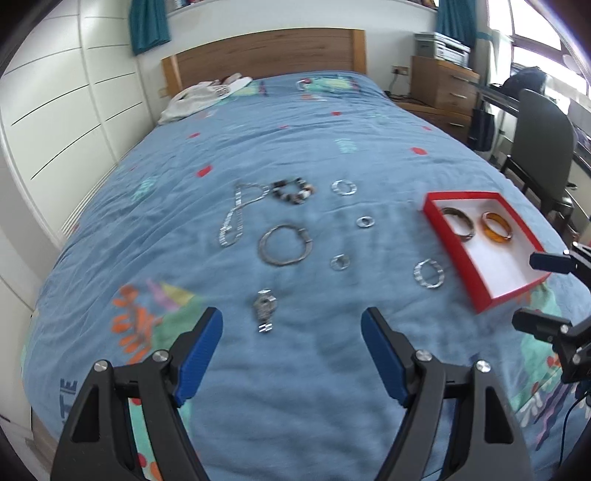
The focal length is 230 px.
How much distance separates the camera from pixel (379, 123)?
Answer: About 663 millimeters.
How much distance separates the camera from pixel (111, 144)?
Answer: About 988 millimeters.
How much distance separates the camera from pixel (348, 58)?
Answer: About 1243 millimeters.
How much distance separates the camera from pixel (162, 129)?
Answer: About 962 millimeters.
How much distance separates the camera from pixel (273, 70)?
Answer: About 1299 millimeters.
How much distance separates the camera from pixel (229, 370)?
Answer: About 209 millimeters.
